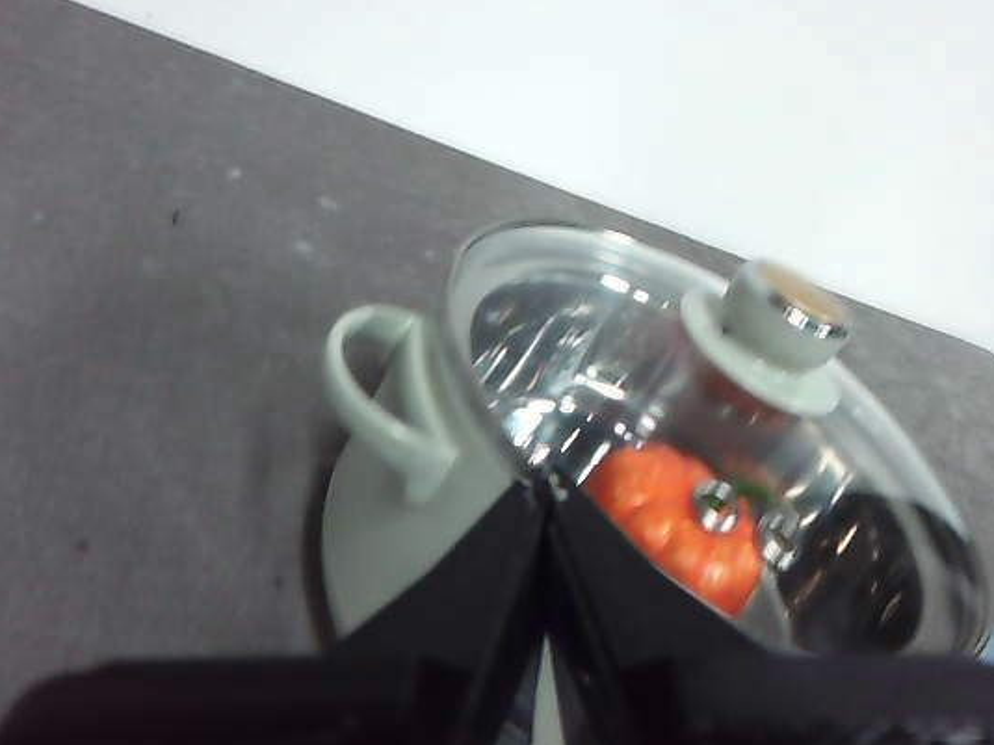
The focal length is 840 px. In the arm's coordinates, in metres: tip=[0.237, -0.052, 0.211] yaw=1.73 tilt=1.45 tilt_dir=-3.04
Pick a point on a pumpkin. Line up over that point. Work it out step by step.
Pumpkin: at (643, 485)
Going straight down, the gripper lands: below the image
Gap right in the image ≈ 0.091 m
Gap up in the image ≈ 0.158 m
Image right, in the arm's axes = (cos(yaw), sin(yaw)) = (cos(1.73), sin(1.73)) = (-0.159, 0.987)
Image up, in the arm's axes = (-sin(yaw), cos(yaw)) = (-0.987, -0.159)
Move = gap right * image right + gap up * image up = 0.091 * (-0.159, 0.987) + 0.158 * (-0.987, -0.159) = (-0.170, 0.065) m
Target = tip + move = (0.237, -0.052) + (-0.170, 0.065) = (0.067, 0.013) m
Distance to move = sqrt((-0.170)^2 + 0.065^2) = 0.182 m
Lined up before the move (within 0.02 m)? 0.182 >= 0.02, so no
